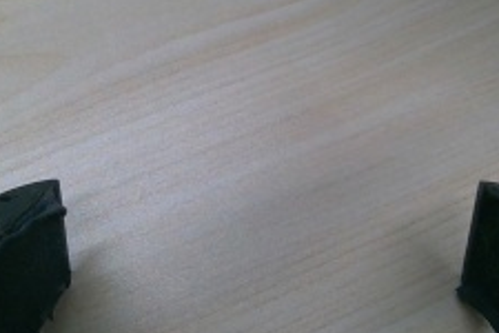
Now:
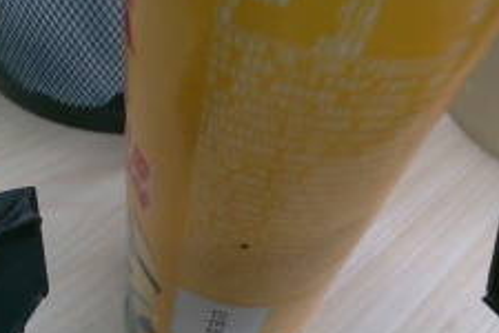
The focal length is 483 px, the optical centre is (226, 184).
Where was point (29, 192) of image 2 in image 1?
on the gripper
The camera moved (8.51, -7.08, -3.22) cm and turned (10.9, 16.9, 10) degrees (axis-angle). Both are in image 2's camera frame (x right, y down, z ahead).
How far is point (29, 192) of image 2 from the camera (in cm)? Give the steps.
In image 1: it moves with the camera, so can't triangulate
Depth by eye ≈ 8.6 cm
